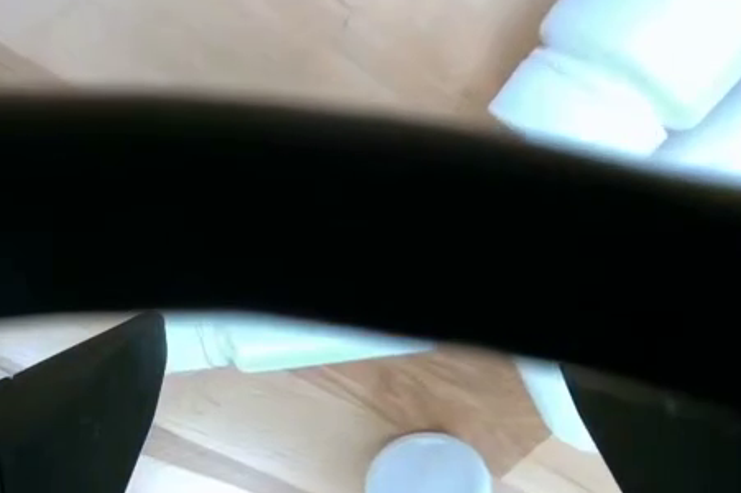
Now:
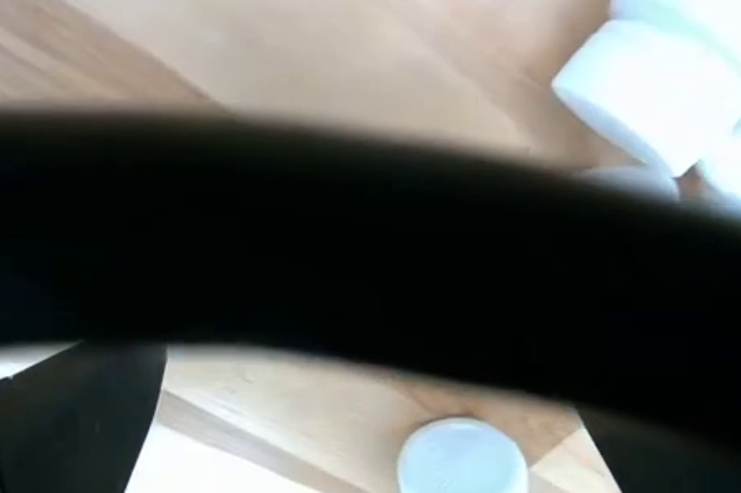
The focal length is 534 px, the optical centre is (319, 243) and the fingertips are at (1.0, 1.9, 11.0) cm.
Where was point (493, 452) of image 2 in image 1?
[459, 466]
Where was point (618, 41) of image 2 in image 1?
[544, 70]
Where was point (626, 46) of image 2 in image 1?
[551, 74]
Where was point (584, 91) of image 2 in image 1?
[518, 115]
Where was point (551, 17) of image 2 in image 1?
[486, 43]
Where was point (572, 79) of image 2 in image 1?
[507, 103]
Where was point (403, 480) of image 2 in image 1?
out of view
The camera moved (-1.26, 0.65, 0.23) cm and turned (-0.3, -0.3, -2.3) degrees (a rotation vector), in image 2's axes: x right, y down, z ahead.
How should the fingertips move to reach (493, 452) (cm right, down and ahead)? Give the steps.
In image 1: (459, 466)
Lens distortion: small
With the camera's turn undone = (459, 466) rotated by (0.3, 0.3, 2.3) degrees = (453, 469)
Disparity in x = 453 - 493 = -40 px
Pixels from centre = 453 - 319 = 134 px
Depth = (focal length * move right - pixels from centre * move ahead) / disparity = (534 * (-1.26) - 134 * 0.23) / (-40) = (-672.84 - 30.82) / (-40) = -703.66 / (-40) = 17.6 cm
Right of the camera = (x - centre x) * depth / focal length = (493 - 319) * 17.6 / 534 = 5.7 cm
Down from the camera = (y - centre y) * depth / focal length = (452 - 243) * 17.6 / 534 = 6.9 cm
From the fingertips = (right, down, depth) - fingertips = (5.7, 6.9, 17.6) - (1.0, 1.9, 11.0) = (4.7, 5.0, 6.6) cm
Between the fingers? no
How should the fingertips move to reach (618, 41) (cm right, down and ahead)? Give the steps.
In image 1: (544, 70)
Lens distortion: small
With the camera's turn undone = (544, 70) rotated by (0.3, 0.3, 2.3) degrees = (555, 76)
Disparity in x = 555 - 618 = -63 px
Pixels from centre = 555 - 319 = 236 px
Depth = (focal length * move right - pixels from centre * move ahead) / disparity = (534 * (-1.26) - 236 * 0.23) / (-63) = (-672.84 - 54.28) / (-63) = -727.12 / (-63) = 11.5 cm
Right of the camera = (x - centre x) * depth / focal length = (618 - 319) * 11.5 / 534 = 6.4 cm
Down from the camera = (y - centre y) * depth / focal length = (41 - 243) * 11.5 / 534 = -4.4 cm
From the fingertips = (right, down, depth) - fingertips = (6.4, -4.4, 11.5) - (1.0, 1.9, 11.0) = (5.4, -6.3, 0.5) cm
Between the fingers? no
